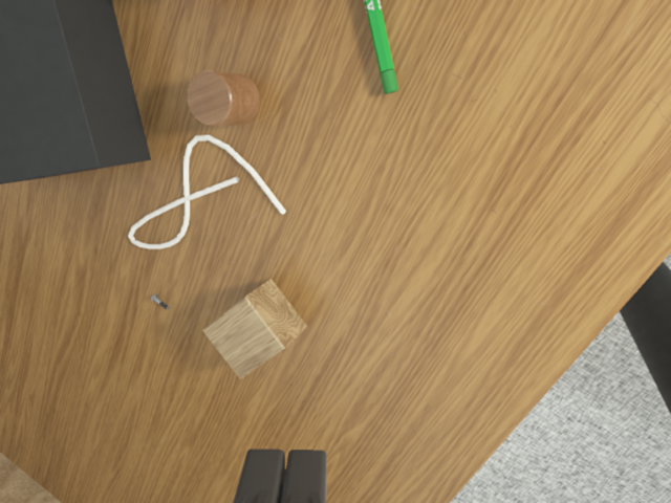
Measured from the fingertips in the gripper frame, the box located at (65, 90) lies 18.1 centimeters left, 9.2 centimeters up and 26.0 centimeters forward.
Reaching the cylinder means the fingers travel 6.5 centimeters left, 8.5 centimeters up and 23.3 centimeters forward.
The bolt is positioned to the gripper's left.
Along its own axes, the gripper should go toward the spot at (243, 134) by 6.0 centimeters left and 6.1 centimeters up.
